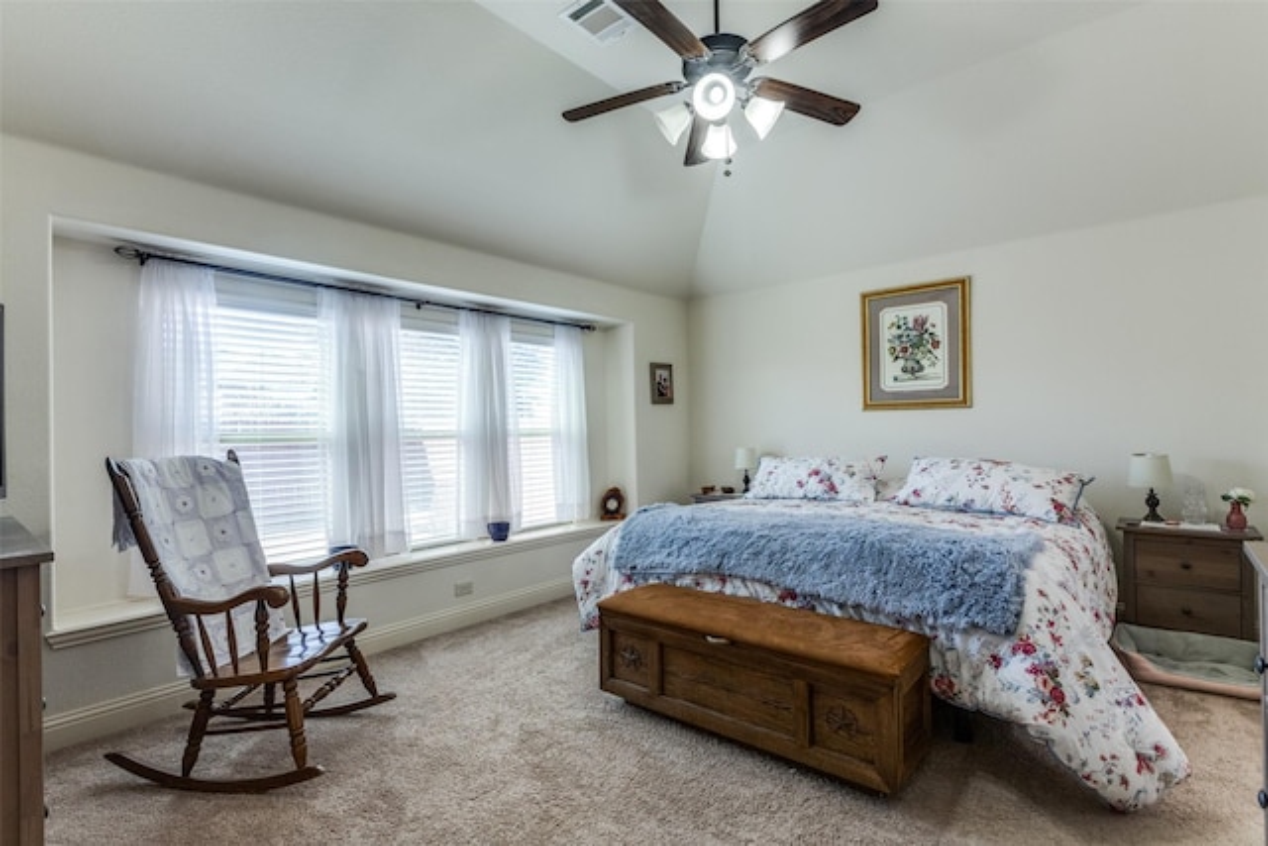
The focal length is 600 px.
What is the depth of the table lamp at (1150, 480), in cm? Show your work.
Edge pixels: (1149, 452), (1149, 522)
Real size ≈ 35.4 cm
Apparent size = 522 − 452 = 70 px
Depth = focal length × real size / apparent size = 600 × 35.4 / 70 = 303.4 cm
